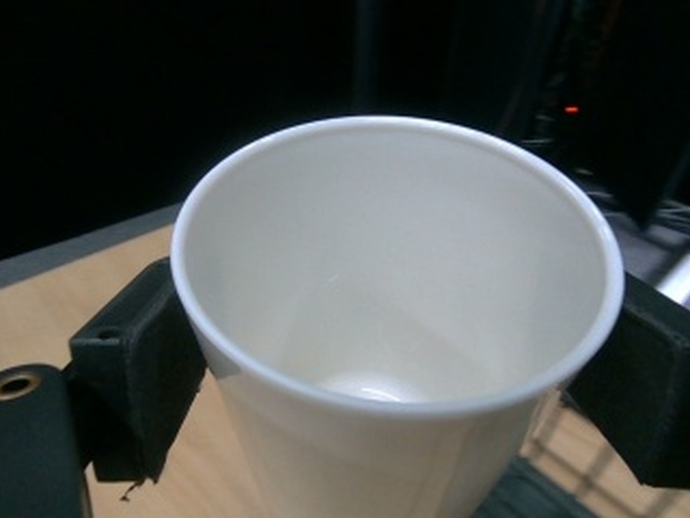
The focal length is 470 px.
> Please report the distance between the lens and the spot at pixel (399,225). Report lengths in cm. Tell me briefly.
Around 11.3 centimetres.
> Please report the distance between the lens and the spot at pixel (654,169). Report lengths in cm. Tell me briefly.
Around 151.5 centimetres.
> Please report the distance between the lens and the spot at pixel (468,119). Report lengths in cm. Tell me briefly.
Around 151.9 centimetres.
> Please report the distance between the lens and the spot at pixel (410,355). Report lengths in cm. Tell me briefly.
Around 13.7 centimetres.
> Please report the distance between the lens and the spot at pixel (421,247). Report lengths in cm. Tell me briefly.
Around 11.5 centimetres.
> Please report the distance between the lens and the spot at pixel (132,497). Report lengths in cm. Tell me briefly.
Around 28.0 centimetres.
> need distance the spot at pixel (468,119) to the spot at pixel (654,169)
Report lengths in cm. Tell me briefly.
Best guess: 60.8 centimetres.
